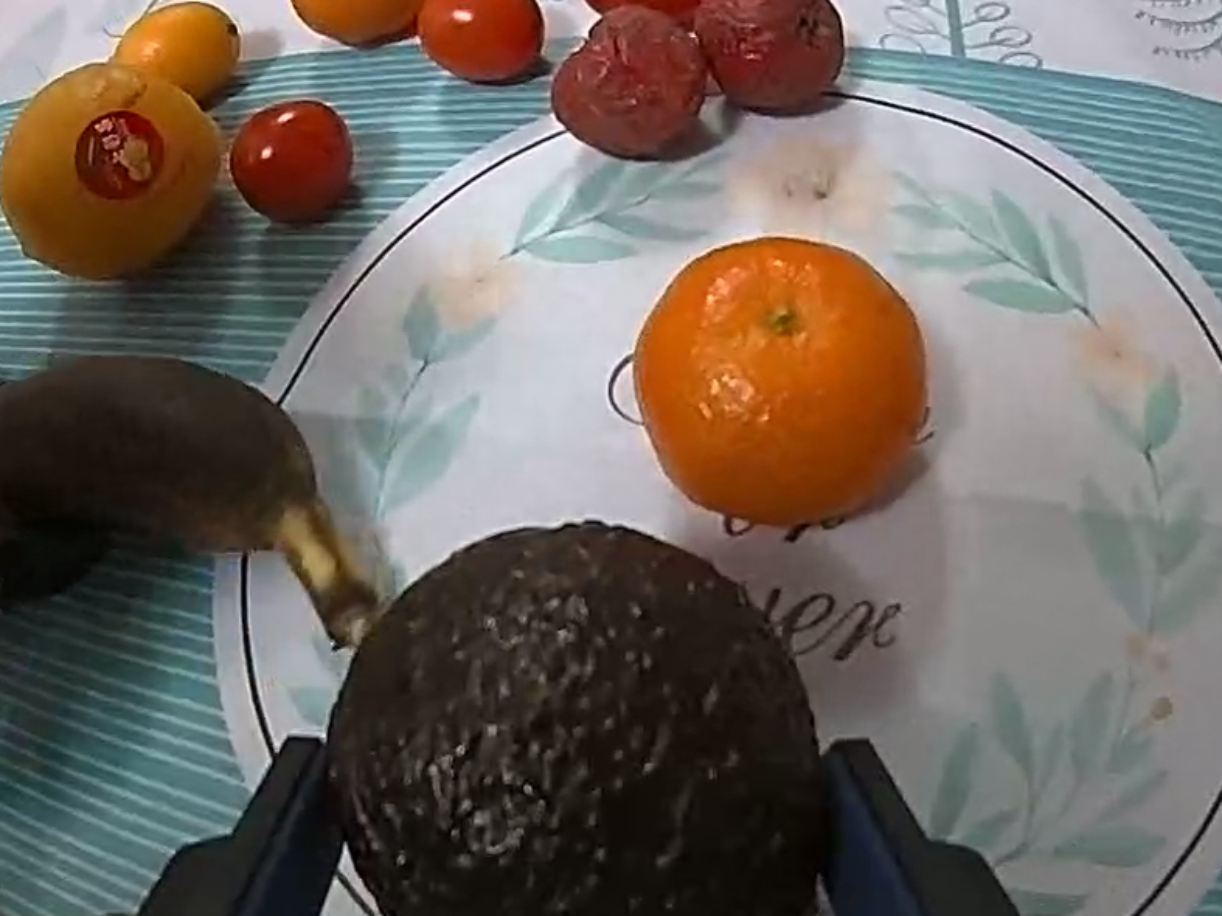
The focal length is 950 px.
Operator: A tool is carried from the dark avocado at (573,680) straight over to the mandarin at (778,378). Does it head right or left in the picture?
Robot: right
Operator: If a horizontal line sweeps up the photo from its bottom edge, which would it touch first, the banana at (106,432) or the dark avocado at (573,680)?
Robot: the dark avocado
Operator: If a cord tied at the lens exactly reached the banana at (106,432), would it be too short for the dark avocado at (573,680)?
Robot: no
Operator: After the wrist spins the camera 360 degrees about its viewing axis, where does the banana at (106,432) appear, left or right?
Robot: left
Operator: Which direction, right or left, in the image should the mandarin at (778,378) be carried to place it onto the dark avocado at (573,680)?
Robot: left
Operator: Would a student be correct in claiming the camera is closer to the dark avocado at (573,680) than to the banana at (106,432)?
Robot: yes
